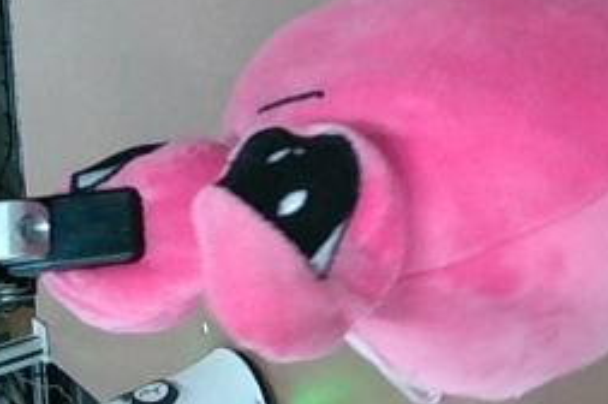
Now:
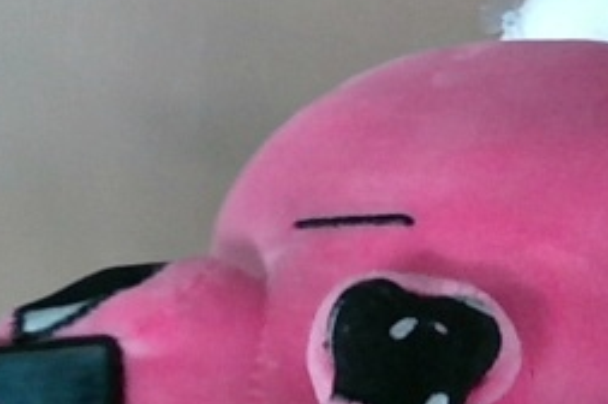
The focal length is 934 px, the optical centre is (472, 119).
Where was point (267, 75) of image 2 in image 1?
hidden
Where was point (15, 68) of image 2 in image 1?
[134, 67]
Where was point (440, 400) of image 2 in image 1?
moved
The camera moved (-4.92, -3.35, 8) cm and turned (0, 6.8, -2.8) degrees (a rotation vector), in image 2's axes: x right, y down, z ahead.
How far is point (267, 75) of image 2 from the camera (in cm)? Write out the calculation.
Match in image 1: hidden, so can't triangulate
Depth: about 81.1 cm
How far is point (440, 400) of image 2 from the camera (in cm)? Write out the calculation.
Match in image 1: it moved, so can't triangulate
Depth: about 14.0 cm
